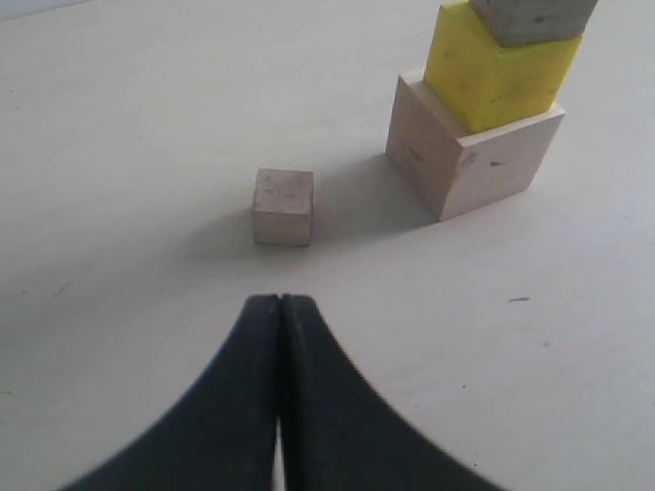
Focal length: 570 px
(1) Tell me if the smallest cube at (283,200) would slide into a 8.9cm opening without touching the sides.
Solution: yes
(2) Now find how far the smallest cube at (283,200) is from the top cube at (523,0). (in cm) Number only.
Solution: 18.6
